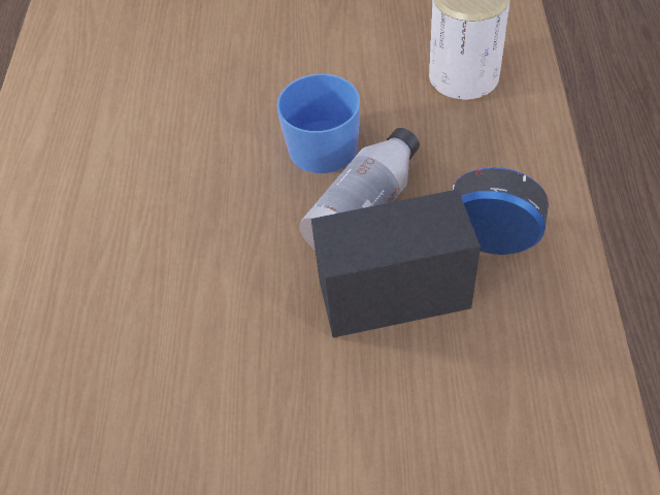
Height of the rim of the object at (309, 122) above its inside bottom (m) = 0.058
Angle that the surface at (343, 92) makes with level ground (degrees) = 87
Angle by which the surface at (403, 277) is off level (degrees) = 90
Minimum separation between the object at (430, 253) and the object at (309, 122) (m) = 0.120
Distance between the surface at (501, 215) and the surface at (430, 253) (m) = 0.093
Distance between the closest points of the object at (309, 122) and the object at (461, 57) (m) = 0.100
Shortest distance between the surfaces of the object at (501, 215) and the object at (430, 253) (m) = 0.005
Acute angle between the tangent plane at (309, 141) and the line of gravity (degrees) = 3
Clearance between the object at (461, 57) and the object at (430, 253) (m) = 0.195
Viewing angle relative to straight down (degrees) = 36
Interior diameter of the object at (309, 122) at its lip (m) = 0.075
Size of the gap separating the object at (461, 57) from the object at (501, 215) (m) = 0.155
